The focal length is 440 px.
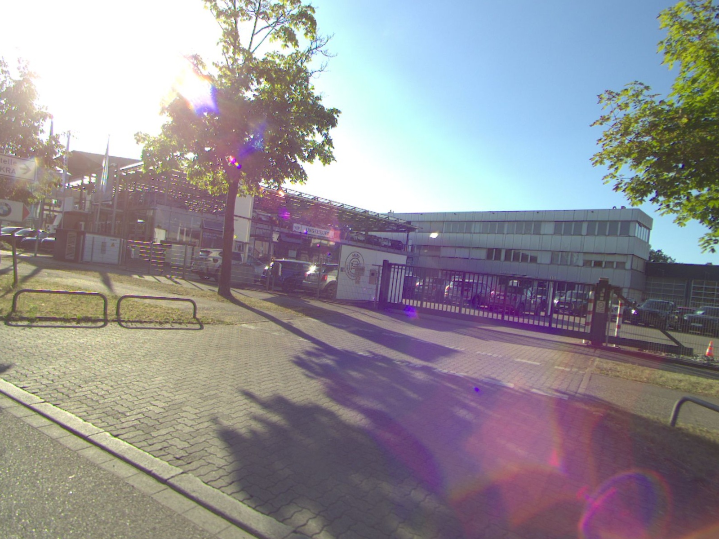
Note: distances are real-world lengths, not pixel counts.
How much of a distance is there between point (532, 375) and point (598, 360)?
10.2ft

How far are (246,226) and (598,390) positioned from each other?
678 inches

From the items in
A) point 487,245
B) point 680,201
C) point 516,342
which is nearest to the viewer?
point 680,201

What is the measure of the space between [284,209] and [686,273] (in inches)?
1876

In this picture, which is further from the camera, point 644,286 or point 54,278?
point 644,286

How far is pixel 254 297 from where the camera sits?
1609 centimetres

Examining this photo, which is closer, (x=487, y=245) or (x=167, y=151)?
(x=167, y=151)

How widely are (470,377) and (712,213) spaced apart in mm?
6474

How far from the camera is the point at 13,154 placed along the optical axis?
34.8ft

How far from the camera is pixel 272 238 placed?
40372 millimetres

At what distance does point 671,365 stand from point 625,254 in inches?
1816

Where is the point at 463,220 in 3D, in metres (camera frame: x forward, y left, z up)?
(65.24, -15.25, 6.91)

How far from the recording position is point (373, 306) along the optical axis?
17089mm

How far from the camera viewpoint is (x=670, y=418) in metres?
5.76

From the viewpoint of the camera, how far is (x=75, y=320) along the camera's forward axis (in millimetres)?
8148

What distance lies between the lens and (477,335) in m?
12.1

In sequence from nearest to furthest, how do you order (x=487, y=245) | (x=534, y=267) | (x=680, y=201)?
(x=680, y=201)
(x=534, y=267)
(x=487, y=245)

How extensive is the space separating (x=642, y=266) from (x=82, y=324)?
196 ft

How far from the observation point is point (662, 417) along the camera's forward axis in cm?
577

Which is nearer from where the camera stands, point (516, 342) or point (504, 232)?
point (516, 342)

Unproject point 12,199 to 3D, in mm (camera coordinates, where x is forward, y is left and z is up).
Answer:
(10831, 8567, 1657)

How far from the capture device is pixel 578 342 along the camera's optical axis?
41.0 feet

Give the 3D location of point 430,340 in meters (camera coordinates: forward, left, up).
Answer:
(10.30, -1.65, -1.60)
